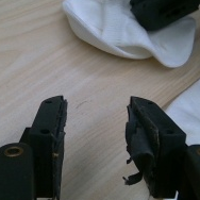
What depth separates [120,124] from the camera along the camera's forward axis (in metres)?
0.15

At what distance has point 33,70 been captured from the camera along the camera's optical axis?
154 mm

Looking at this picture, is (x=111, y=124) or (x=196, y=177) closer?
(x=196, y=177)

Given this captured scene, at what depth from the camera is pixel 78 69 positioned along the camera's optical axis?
0.531ft

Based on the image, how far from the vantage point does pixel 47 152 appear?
0.07 metres

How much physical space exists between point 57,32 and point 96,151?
0.322 feet

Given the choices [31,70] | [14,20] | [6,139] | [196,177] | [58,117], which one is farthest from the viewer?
[14,20]

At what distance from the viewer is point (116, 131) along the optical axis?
0.469ft

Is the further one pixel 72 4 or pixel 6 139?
pixel 72 4

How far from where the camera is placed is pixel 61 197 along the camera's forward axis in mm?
116

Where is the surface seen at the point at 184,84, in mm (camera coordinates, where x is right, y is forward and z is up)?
(61, 175, 11)

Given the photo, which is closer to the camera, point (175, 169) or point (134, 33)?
point (175, 169)

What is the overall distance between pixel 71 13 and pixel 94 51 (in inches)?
1.25

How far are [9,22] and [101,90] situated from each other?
0.09 metres

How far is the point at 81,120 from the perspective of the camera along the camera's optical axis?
0.465 ft

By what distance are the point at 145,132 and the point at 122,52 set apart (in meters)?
0.09

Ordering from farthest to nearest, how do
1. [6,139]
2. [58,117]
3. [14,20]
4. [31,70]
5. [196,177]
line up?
[14,20] > [31,70] > [6,139] > [58,117] > [196,177]

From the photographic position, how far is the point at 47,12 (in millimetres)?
187

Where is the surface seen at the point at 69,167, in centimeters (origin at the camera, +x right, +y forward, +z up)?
(-1.7, 12.5, -3.7)

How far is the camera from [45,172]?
7.5cm

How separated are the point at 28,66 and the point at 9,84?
0.063 feet

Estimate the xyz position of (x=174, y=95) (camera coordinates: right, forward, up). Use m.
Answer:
(0.052, 0.168, 0.003)

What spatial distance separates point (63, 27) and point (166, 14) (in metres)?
0.08
